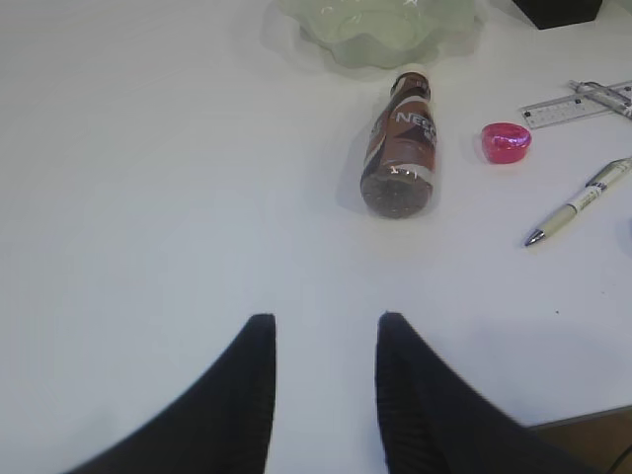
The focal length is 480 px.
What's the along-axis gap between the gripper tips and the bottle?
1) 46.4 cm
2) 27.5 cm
2
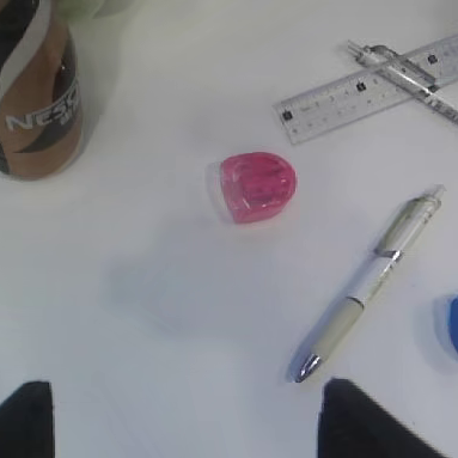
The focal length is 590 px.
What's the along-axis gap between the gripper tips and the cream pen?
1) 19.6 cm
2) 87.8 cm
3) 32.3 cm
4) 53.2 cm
1
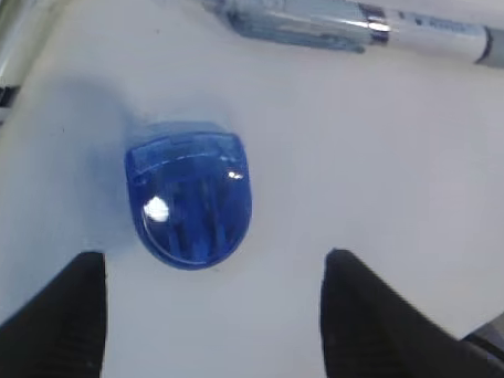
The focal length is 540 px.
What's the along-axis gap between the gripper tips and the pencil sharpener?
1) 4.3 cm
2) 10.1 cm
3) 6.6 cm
1
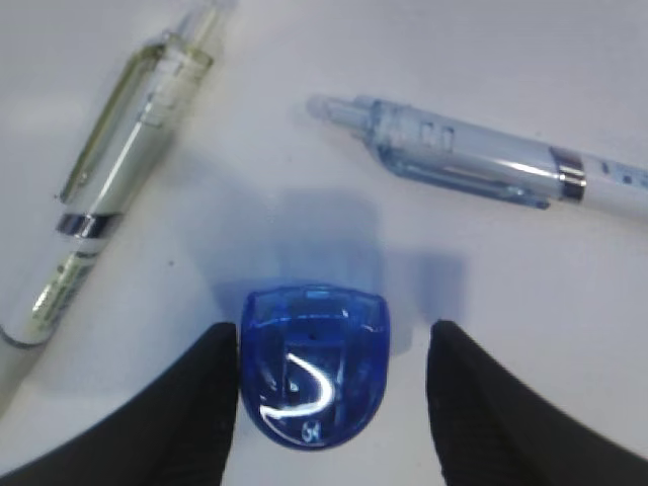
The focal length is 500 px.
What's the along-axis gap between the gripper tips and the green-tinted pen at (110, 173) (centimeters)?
0.9 cm
